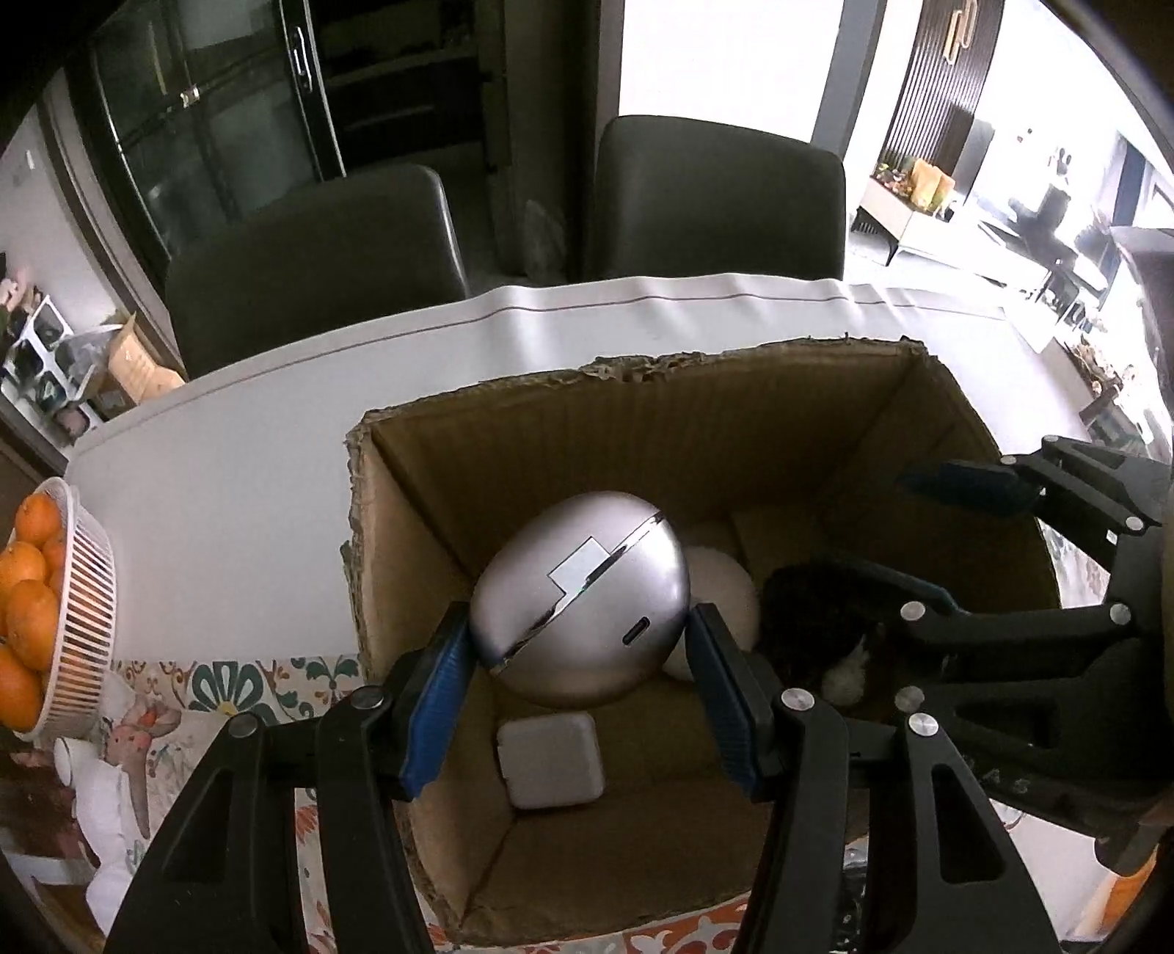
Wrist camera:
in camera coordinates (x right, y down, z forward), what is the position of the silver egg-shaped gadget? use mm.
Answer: (-1, 25, 100)
